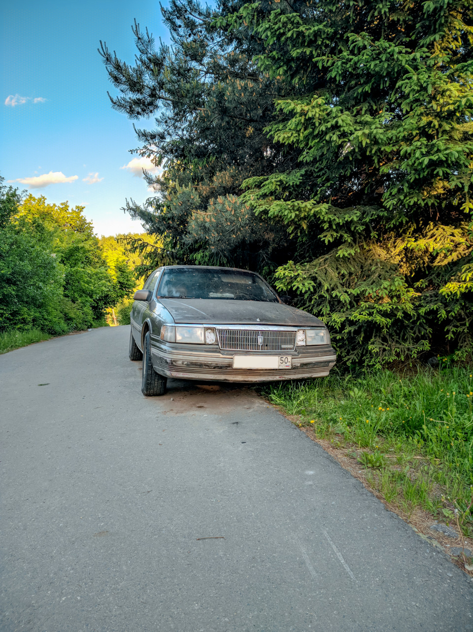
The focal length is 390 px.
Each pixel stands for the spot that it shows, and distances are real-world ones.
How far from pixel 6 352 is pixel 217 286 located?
22.4 ft

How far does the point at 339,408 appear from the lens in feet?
13.7

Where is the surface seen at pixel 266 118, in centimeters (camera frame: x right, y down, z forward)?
(60, -391, 780)

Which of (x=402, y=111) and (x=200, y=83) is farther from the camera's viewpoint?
(x=200, y=83)

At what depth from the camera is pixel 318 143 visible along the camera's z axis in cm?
504

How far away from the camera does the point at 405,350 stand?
521 cm

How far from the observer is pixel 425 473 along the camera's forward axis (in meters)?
2.83

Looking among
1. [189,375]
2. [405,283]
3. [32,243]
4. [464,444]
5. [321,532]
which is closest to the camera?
[321,532]

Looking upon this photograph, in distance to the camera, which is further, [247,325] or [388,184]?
[388,184]

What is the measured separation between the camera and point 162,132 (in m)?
9.53

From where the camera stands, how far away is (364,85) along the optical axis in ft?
16.3

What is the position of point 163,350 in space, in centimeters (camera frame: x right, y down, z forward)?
(-77, 37, 417)

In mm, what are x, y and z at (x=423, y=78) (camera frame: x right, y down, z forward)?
(2014, -2554, 4238)

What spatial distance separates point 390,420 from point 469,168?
291cm

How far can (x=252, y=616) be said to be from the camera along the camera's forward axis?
1.60 meters

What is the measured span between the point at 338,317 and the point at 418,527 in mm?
3208

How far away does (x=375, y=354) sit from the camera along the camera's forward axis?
5344 mm

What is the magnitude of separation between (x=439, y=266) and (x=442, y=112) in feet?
5.65

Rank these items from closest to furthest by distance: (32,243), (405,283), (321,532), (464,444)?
(321,532) → (464,444) → (405,283) → (32,243)

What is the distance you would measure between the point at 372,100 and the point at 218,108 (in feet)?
11.2

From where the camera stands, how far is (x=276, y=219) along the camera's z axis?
18.4 ft

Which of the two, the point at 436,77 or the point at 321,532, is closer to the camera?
the point at 321,532

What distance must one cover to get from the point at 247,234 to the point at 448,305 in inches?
135
